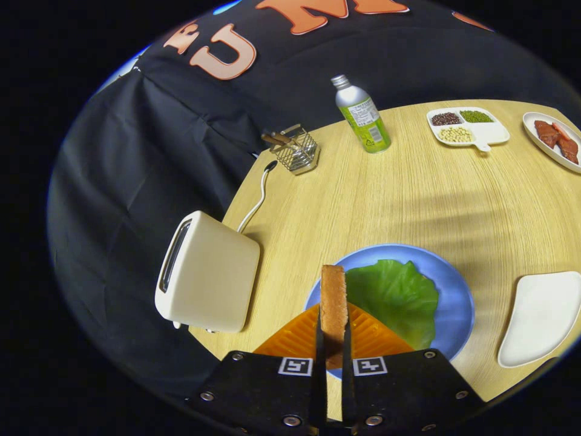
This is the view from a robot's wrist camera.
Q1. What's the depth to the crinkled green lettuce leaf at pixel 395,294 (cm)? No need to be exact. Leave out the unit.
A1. 18

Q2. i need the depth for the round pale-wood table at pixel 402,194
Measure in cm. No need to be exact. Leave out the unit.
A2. 28

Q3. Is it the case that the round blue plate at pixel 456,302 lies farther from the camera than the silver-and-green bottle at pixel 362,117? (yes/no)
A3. No.

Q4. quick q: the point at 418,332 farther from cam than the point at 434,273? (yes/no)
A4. No.

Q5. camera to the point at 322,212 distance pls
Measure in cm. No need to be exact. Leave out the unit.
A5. 37

